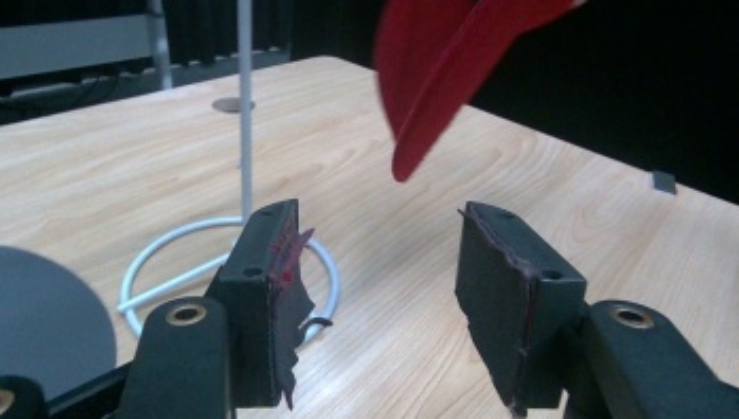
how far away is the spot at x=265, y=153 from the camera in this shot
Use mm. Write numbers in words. Four hundred forty-four millimetres
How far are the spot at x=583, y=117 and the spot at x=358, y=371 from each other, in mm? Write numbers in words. One thousand two hundred seventy millimetres
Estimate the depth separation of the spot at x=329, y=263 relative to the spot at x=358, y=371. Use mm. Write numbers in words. Sixty-six millimetres
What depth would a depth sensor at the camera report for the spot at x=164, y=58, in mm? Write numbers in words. One thousand six hundred seventy-four millimetres
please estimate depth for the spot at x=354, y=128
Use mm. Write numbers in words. Five hundred twenty-one millimetres
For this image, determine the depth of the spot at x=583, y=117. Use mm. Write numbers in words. One thousand three hundred eighteen millimetres
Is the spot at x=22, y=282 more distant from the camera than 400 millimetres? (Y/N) N
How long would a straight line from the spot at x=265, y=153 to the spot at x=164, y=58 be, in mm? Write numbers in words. One thousand four hundred ninety millimetres
